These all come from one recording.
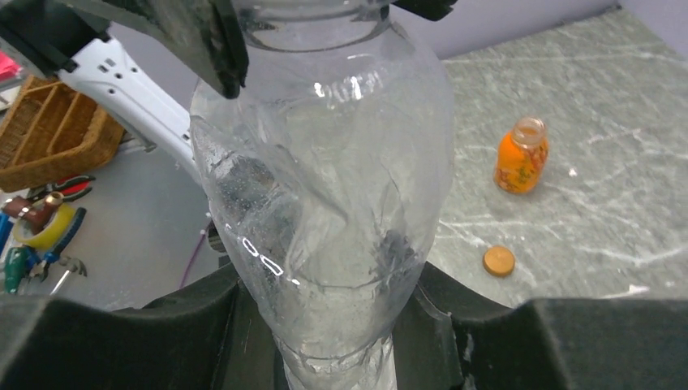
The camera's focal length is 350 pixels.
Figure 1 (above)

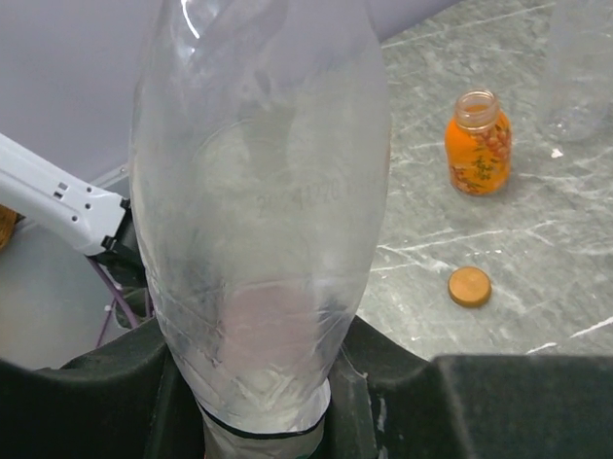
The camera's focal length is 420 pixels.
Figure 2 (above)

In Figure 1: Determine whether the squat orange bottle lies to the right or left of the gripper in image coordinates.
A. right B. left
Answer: A
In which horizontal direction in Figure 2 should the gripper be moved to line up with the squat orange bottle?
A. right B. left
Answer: A
